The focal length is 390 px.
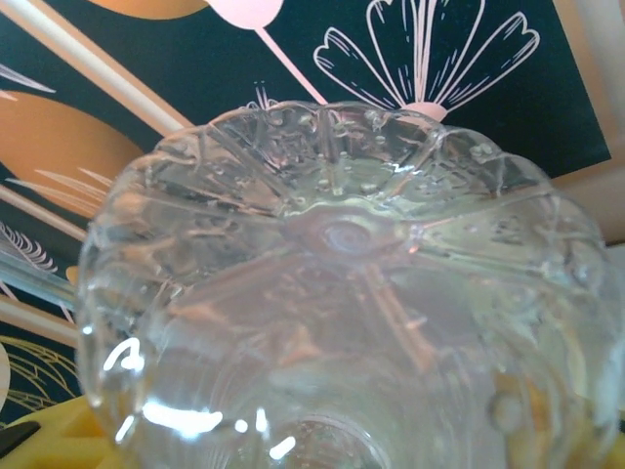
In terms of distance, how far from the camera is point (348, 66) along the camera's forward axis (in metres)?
0.317

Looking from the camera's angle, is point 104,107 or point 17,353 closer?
point 104,107

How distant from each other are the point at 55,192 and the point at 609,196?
68.5 cm

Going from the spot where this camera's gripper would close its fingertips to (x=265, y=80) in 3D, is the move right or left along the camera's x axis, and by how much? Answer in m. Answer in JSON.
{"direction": "left", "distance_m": 0.044}

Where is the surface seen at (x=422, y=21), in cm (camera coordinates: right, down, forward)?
(8.0, -15.8, 27.8)

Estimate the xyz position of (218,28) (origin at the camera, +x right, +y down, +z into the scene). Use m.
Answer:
(-0.076, -0.170, 0.310)

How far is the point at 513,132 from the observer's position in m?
0.339

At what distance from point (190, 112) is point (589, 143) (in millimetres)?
370

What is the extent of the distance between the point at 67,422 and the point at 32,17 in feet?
1.310

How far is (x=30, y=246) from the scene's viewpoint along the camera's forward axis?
70.8 centimetres

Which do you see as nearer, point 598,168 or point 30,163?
point 598,168

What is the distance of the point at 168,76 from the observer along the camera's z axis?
355mm

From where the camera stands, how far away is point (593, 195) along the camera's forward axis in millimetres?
380

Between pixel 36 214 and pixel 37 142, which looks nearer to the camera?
pixel 37 142

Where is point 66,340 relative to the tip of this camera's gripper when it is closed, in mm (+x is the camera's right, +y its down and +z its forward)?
(-525, 183, 722)

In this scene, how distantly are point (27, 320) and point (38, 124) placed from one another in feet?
1.711

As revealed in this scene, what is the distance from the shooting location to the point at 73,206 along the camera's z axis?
56.8 centimetres

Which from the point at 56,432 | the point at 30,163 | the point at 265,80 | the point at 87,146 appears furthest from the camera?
the point at 30,163

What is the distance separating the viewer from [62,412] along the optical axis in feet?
0.221

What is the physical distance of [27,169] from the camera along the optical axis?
51.3 cm

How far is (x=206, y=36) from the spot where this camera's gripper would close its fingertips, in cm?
31.4

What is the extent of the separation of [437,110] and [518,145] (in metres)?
0.083

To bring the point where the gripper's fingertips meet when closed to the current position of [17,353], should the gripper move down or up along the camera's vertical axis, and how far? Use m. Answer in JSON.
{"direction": "down", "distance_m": 0.190}

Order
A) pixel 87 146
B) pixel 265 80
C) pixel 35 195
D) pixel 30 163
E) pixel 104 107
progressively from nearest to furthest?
pixel 265 80, pixel 104 107, pixel 87 146, pixel 30 163, pixel 35 195

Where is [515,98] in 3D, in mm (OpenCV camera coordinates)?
(166, -115, 313)

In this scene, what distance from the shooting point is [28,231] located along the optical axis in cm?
65.8

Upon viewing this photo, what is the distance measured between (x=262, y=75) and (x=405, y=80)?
0.124 metres
